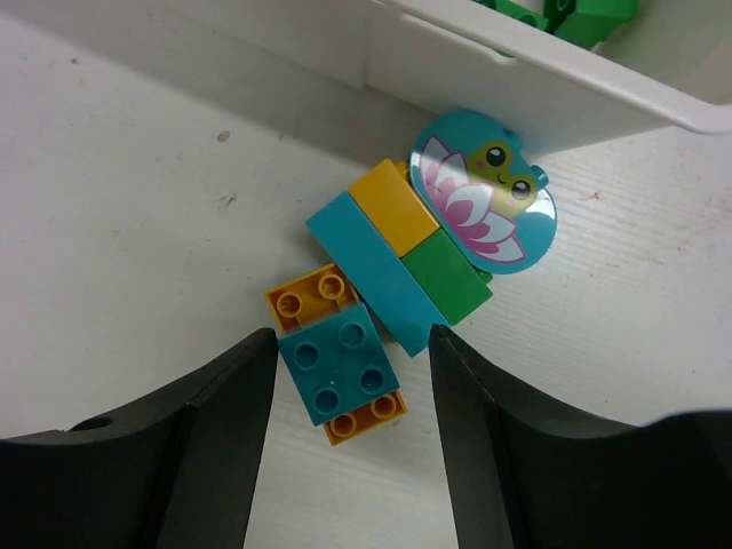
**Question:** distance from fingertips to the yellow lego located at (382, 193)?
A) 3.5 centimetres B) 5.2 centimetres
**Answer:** B

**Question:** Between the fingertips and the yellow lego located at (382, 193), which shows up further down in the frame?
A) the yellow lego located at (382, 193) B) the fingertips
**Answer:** B

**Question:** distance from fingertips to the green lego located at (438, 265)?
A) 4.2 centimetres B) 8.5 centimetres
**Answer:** A

